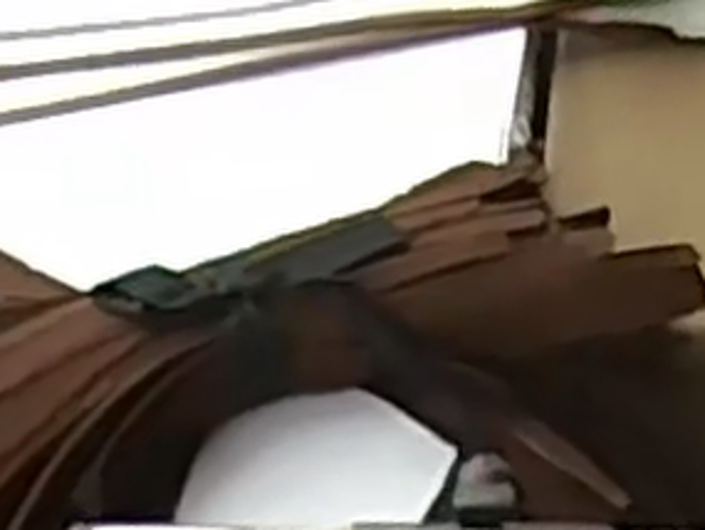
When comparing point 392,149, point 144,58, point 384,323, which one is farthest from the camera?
point 144,58

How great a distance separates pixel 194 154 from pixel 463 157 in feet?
0.40

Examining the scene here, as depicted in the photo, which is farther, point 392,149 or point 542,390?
point 392,149

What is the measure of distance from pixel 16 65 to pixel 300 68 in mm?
133

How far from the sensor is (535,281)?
603 mm

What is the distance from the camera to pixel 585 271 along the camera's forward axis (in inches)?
23.92

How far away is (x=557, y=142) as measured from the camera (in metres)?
0.73

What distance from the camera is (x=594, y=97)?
2.464ft

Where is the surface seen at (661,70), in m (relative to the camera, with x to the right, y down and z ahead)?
(0.139, -0.088, 0.760)

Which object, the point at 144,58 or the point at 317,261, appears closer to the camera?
the point at 317,261

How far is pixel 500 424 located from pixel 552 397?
0.07 m

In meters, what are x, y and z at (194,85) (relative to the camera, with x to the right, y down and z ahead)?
(-0.073, -0.083, 0.791)

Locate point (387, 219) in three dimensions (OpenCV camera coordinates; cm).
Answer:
(1.2, -1.6, 61.0)

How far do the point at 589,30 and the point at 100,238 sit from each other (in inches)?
9.70

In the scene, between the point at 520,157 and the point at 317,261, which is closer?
the point at 317,261

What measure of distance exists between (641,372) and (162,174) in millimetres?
222

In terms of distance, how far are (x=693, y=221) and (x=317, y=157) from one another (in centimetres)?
15.9

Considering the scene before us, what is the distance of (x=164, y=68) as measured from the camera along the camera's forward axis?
0.80m

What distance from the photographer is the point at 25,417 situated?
0.57 meters

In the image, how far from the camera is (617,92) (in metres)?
0.75

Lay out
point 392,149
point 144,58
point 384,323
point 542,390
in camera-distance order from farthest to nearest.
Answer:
point 144,58 → point 392,149 → point 542,390 → point 384,323

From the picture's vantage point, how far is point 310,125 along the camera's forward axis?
0.74m

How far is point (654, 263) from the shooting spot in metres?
0.62
